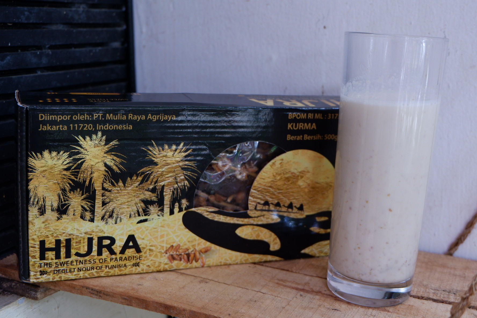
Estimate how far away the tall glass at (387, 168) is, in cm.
36.8
